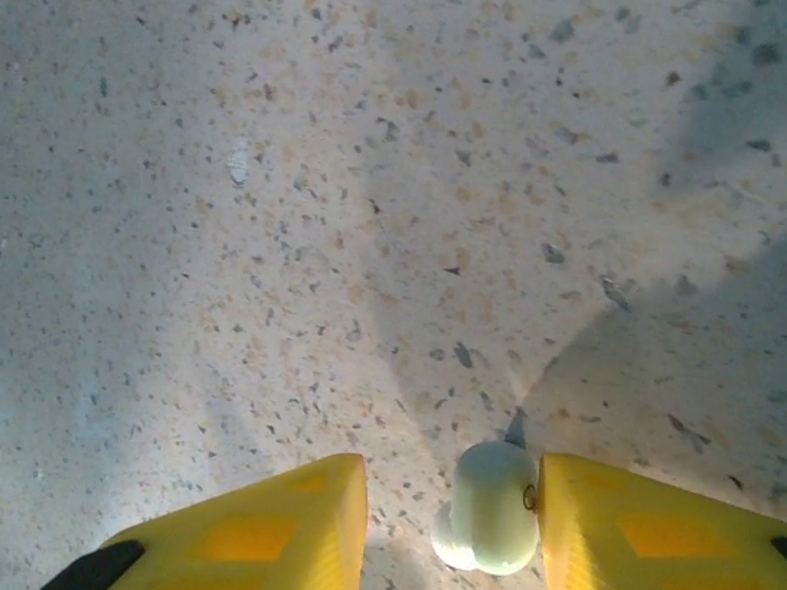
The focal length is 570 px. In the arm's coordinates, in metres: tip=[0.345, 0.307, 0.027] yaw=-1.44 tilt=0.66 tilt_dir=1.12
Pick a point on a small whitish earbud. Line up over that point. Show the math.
Small whitish earbud: pixel (489, 508)
Going straight down, the gripper lands at: (472, 466)
Error right in the picture ≈ 0.003 m
Error up in the picture ≈ -0.005 m
Picture right, in the arm's axes = (cos(yaw), sin(yaw)) = (cos(-1.44), sin(-1.44)) = (0.130, -0.991)
Picture up, in the arm's axes = (-sin(yaw), cos(yaw)) = (0.991, 0.130)
Move = error right × picture right + error up × picture up = 0.003 × (0.130, -0.991) + (-0.005) × (0.991, 0.130) = (-0.005, -0.004) m
Target = tip + move = (0.345, 0.307) + (-0.005, -0.004) = (0.340, 0.303) m
Length of the move = √((-0.005)² + (-0.004)²) = 0.006 m
Lined up already (within 0.02 m)? 0.006 < 0.02, so yes
